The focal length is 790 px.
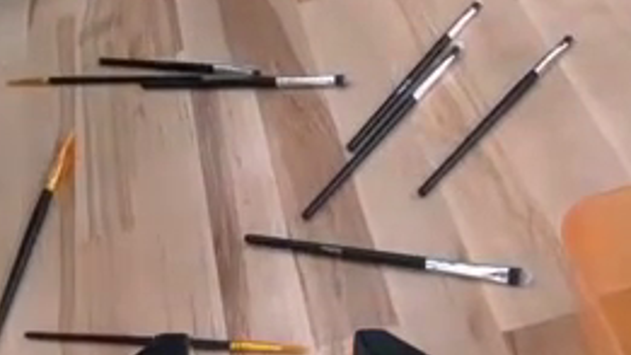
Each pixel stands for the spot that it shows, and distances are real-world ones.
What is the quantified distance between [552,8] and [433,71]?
0.09m

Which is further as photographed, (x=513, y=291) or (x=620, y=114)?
(x=620, y=114)

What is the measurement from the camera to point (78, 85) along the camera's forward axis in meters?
0.58

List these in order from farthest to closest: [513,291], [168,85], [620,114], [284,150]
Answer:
[168,85] > [284,150] > [620,114] > [513,291]

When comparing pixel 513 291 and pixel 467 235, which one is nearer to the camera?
pixel 513 291

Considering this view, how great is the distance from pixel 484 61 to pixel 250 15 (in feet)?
0.58

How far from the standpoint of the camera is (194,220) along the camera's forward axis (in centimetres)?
46.7

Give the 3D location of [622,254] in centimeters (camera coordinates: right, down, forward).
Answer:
(13.3, 3.5, 36.4)

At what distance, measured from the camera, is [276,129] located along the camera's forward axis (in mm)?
502

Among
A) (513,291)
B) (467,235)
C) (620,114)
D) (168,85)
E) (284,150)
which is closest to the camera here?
(513,291)

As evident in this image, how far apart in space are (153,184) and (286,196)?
91 mm

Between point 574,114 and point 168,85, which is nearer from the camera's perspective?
point 574,114

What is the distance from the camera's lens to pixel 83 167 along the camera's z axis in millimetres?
518

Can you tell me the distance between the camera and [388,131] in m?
0.48

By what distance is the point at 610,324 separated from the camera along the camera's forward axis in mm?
369

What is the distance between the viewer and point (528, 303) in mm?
389

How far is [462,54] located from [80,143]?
0.26 m

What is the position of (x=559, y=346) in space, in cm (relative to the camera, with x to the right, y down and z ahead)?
(11.0, 7.8, 37.2)

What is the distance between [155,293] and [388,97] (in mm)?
186

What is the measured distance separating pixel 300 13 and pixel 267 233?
192mm

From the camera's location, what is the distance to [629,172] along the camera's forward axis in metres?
0.43

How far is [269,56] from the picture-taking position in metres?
0.55

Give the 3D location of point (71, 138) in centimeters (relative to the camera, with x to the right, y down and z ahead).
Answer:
(-17.2, -2.7, 53.6)
